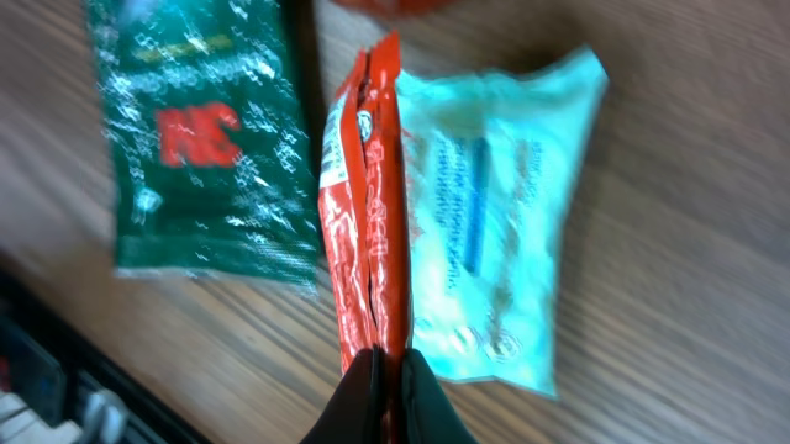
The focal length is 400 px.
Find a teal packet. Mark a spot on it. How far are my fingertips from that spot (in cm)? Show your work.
Where the fingertips would meet: pixel (390, 367), depth ~ 9.5 cm
Teal packet: pixel (495, 125), depth ~ 13.3 cm
Forward = object depth - fingertip depth = 13.3 - 9.5 = 3.8 cm
Right of the fingertips ~ 3.5 cm
Down from the fingertips ~ -6.7 cm
Total distance = sqrt(forward**2 + right**2 + down**2) = sqrt(3.8**2 + 3.5**2 + (-6.7)**2) = 8.5 cm
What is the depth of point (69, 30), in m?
0.241
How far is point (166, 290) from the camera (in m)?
0.259
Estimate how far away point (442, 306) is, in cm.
15.5
